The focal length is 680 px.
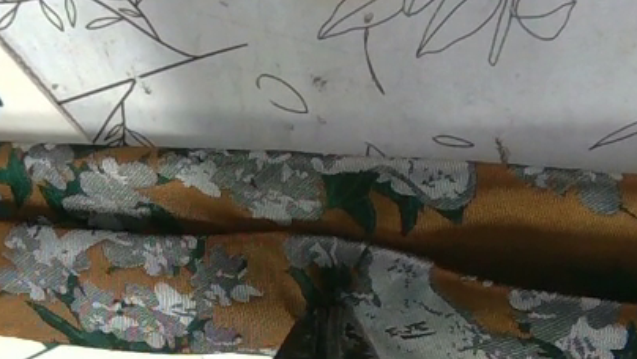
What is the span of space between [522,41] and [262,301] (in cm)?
6.9

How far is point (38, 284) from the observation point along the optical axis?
14.6 cm

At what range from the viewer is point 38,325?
5.98 inches

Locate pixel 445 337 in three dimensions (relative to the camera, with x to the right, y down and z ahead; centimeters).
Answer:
(2.4, 3.0, 12.8)

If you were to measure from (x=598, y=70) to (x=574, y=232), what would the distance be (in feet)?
0.09

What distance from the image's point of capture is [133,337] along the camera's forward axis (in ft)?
0.48

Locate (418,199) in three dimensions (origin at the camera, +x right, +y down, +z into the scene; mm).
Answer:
(19, 4, 126)

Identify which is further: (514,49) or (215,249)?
(215,249)

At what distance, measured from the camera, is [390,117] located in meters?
0.13

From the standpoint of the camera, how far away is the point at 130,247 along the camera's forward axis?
0.14m

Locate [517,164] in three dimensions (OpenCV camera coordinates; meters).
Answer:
(0.037, -0.003, 0.126)

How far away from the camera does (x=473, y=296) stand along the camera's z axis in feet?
0.41

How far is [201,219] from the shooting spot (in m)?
0.14

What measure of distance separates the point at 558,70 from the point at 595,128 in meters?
0.01

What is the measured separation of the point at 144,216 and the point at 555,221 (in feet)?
0.27

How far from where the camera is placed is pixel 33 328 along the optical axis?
0.15 metres

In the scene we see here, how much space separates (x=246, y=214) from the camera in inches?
5.37

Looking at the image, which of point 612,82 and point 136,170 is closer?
point 612,82

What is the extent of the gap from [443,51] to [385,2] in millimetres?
13

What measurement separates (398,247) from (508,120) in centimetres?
3.2
